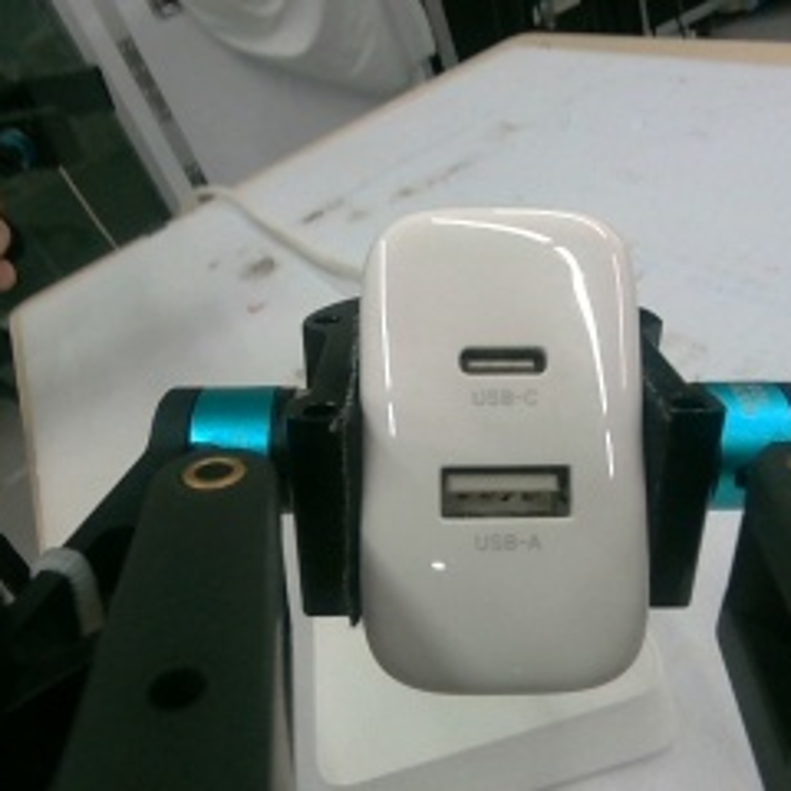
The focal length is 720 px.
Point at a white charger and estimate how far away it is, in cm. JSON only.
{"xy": [502, 486], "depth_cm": 8.6}
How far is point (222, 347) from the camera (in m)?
0.415
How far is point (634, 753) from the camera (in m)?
0.175
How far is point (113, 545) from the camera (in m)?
0.075
